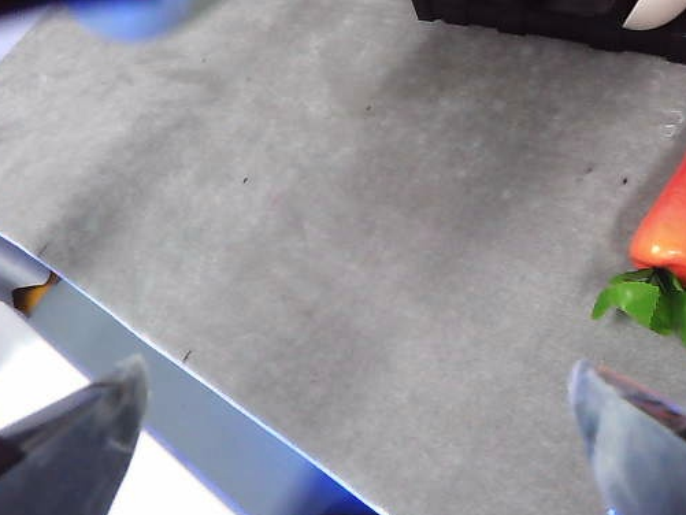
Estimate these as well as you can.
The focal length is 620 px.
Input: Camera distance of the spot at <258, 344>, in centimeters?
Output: 44.5 centimeters
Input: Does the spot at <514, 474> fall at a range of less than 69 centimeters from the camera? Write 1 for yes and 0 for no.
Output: 1
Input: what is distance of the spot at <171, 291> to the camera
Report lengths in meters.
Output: 0.503 meters
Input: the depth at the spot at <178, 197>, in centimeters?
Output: 55.3 centimeters
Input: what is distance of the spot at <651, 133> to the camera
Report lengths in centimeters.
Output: 40.2 centimeters
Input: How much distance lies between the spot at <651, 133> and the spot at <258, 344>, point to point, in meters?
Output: 0.303 meters
